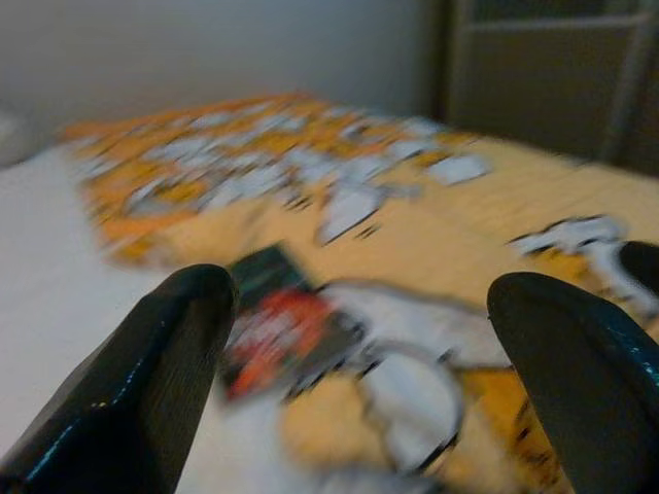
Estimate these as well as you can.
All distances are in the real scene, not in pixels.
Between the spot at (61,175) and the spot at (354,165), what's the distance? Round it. About 62 centimetres apart.
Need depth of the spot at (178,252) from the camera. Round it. Estimated at 54 centimetres.
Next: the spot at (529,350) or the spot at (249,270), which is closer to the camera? It's the spot at (529,350).
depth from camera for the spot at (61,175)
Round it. It's 89 centimetres away.
